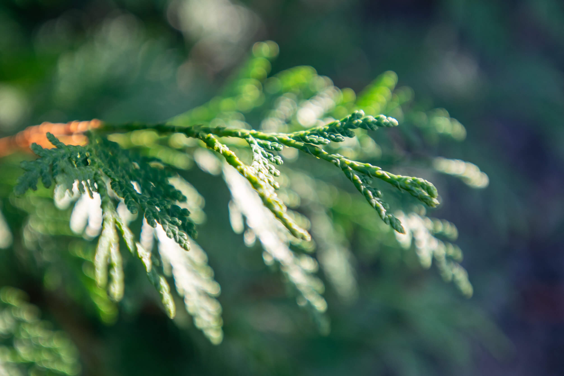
### Say the depth of the evergreen sprig @ x=308, y=146. [centimetres] Roughly is fine.
10

### How far does the camera sit from the green scale-like leaf @ x=118, y=177 in centimetres? Roughly is fine.
11

